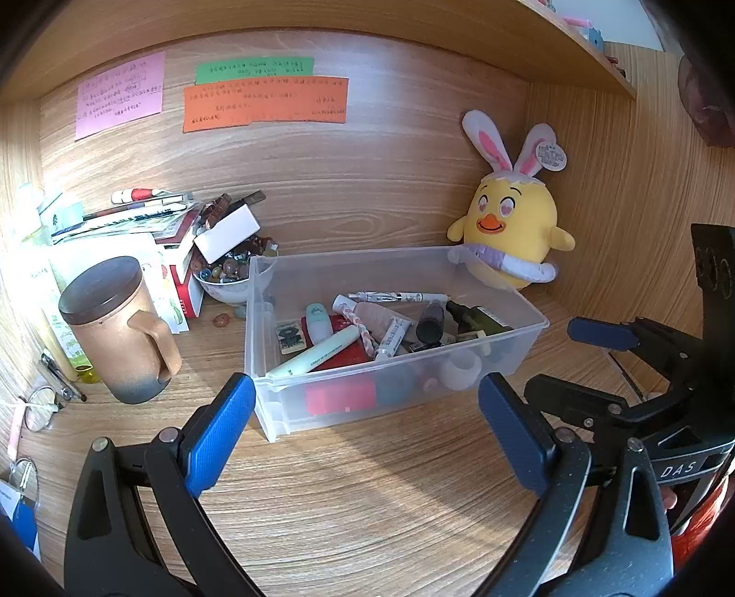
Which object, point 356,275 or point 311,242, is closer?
point 356,275

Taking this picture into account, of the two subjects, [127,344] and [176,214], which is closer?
[127,344]

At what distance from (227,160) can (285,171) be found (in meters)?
0.078

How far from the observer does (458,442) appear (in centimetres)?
20.1

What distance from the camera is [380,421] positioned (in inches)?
8.48

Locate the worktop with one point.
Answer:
(367, 496)

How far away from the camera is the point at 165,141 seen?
0.780 ft

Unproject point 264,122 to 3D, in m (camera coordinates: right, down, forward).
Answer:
(-0.125, -0.211, 0.277)

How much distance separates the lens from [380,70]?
27.7 cm

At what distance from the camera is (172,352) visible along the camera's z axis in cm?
17.2

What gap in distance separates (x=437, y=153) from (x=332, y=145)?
158 mm

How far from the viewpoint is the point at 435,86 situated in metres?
0.308

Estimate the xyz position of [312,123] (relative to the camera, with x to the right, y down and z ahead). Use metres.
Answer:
(-0.069, -0.216, 0.298)

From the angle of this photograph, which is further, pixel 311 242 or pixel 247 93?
pixel 311 242

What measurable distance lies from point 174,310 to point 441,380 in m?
0.279

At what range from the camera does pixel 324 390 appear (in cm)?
17.0

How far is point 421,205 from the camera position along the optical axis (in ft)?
1.369

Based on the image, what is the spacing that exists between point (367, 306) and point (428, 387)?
0.121 metres
